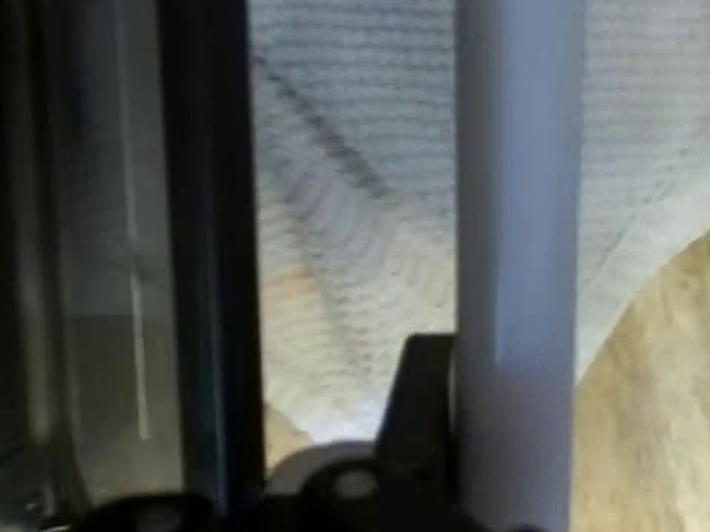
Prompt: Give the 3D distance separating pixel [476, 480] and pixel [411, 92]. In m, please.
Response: 0.165 m

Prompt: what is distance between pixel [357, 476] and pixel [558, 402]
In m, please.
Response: 0.034 m

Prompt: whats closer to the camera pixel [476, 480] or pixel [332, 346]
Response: Pixel [476, 480]

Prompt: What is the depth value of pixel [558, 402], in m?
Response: 0.139 m

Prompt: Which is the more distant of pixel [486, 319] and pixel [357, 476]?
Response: Pixel [486, 319]

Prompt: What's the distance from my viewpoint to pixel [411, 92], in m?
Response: 0.288 m

